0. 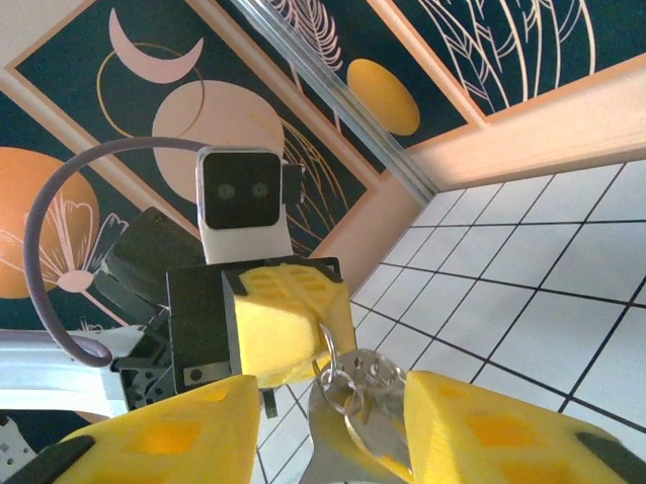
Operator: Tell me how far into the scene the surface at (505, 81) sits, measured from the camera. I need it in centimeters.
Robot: I'd estimate 54.3 centimeters.
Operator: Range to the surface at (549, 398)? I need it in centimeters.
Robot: Roughly 34.1 centimeters.
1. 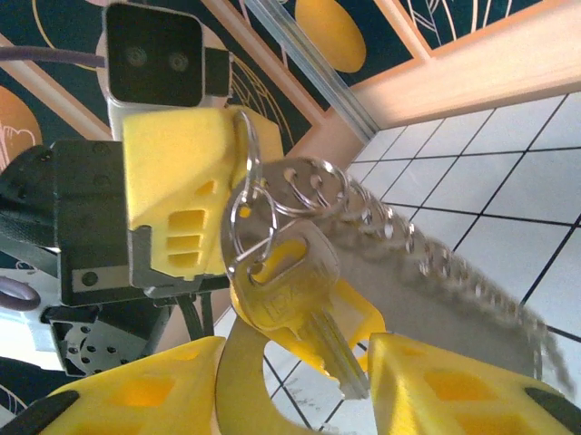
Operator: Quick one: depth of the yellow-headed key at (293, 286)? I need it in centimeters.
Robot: It's about 9.5 centimeters away.
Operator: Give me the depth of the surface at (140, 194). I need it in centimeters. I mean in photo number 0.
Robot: Approximately 74.6 centimeters.
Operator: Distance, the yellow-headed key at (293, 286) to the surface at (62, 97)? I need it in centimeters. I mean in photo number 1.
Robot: I get 72.5 centimeters.
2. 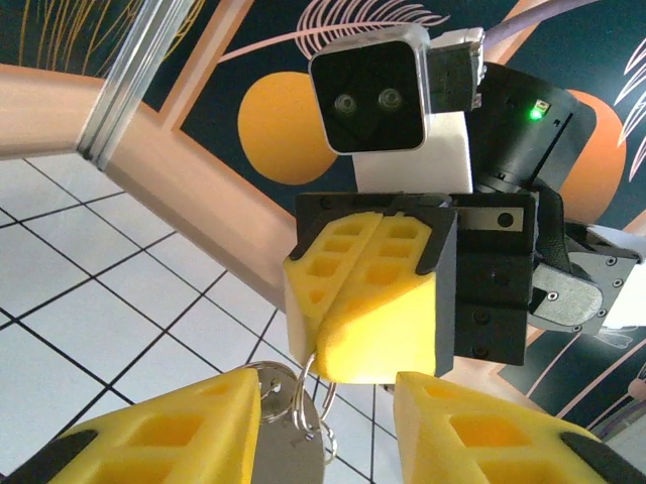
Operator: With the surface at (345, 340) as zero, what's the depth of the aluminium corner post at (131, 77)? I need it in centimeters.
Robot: 52.4 centimeters, approximately.
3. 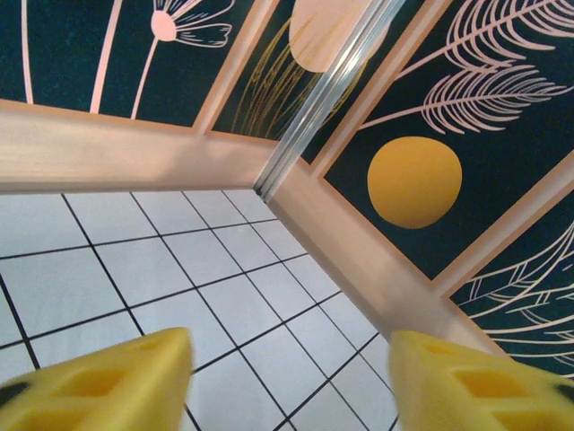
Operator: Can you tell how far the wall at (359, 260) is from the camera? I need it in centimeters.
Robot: 75.5 centimeters, roughly.
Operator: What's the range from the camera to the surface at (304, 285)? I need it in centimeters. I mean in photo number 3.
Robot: I'd say 63.1 centimeters.
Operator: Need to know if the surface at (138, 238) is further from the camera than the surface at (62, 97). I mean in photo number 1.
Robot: no
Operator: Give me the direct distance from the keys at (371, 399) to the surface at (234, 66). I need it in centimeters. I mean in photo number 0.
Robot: Just about 79.9 centimeters.
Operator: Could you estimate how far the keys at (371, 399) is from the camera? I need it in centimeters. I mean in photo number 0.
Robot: It's roughly 12.3 centimeters from the lens.
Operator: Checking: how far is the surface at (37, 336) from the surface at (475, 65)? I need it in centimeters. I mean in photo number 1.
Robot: Close to 61.4 centimeters.
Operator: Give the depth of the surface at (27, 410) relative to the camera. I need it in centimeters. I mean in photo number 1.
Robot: Depth: 6.0 centimeters.
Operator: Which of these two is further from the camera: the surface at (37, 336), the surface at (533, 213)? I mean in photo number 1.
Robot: The surface at (533, 213) is the more distant one.
